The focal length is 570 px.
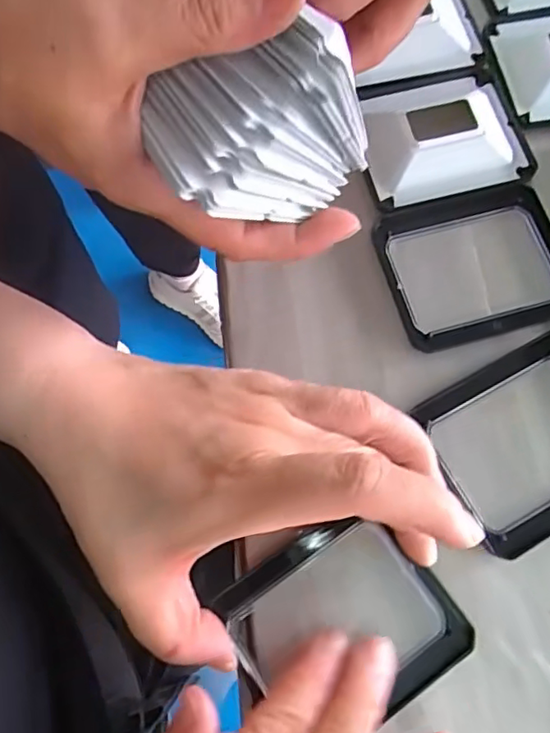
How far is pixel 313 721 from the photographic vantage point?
17.9cm

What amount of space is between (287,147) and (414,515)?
11.7cm

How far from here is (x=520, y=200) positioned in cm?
27.3

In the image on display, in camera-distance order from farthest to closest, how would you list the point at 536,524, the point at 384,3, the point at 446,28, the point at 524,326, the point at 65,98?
the point at 446,28
the point at 524,326
the point at 536,524
the point at 384,3
the point at 65,98

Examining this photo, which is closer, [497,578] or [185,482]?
[185,482]

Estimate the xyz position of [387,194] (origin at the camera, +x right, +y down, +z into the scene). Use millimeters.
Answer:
(53, -82, 273)

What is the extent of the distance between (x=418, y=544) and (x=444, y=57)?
24.1cm

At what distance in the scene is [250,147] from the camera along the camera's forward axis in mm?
170

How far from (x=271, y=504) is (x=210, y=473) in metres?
0.02

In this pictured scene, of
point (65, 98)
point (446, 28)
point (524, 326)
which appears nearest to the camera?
point (65, 98)

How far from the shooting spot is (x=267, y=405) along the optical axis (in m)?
0.20

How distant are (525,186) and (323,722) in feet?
0.80

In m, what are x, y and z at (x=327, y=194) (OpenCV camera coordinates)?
(0.019, -0.061, 0.205)

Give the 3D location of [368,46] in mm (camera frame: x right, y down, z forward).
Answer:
(34, -115, 207)

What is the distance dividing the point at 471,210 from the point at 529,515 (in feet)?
0.46

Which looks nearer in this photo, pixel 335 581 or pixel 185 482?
pixel 185 482

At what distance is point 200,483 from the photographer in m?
0.17

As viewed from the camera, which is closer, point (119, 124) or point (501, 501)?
point (119, 124)

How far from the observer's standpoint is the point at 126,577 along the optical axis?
18.4cm

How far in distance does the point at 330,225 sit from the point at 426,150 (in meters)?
0.10

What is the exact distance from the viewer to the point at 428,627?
0.21 m

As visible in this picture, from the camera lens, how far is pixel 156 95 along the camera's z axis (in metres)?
0.18

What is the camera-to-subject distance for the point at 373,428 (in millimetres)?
196
